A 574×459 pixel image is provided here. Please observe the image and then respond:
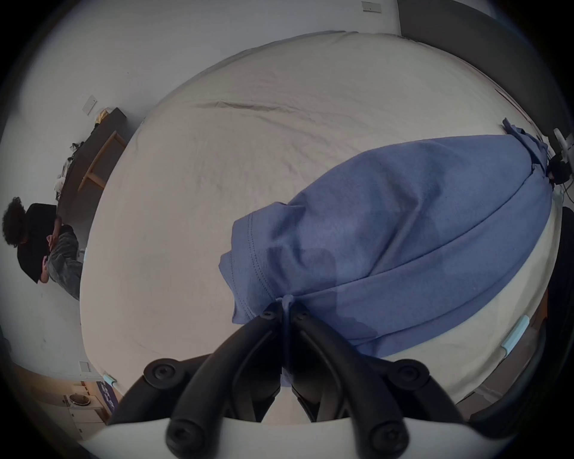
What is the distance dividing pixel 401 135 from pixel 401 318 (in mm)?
174

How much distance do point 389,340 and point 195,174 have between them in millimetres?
258

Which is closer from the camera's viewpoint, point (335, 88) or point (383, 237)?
point (383, 237)

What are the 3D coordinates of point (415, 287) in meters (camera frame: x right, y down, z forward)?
(0.089, 0.040, 0.092)

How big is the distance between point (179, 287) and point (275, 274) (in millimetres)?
101

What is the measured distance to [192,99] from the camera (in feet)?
1.203

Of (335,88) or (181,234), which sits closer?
(181,234)

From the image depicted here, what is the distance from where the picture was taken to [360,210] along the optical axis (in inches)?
4.33

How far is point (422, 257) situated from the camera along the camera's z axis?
9.7 centimetres

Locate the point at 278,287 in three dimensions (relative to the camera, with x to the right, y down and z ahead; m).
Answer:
(-0.006, 0.038, 0.108)

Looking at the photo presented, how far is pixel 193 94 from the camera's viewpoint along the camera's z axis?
15.93 inches

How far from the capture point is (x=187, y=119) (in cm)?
29.4

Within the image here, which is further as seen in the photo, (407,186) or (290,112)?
(290,112)

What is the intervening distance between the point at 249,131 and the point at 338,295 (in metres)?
0.212

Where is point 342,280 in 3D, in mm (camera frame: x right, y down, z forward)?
(37, 34, 106)

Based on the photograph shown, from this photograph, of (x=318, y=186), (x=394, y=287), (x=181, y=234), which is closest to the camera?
(x=394, y=287)

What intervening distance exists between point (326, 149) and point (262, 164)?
0.065 m

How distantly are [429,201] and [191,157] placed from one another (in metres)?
0.288

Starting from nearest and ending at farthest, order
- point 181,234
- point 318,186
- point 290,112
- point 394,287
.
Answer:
point 394,287, point 318,186, point 181,234, point 290,112

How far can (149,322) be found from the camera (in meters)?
0.129

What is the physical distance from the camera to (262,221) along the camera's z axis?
0.120m

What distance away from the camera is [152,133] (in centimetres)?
36.7

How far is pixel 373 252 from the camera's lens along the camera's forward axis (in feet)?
0.342
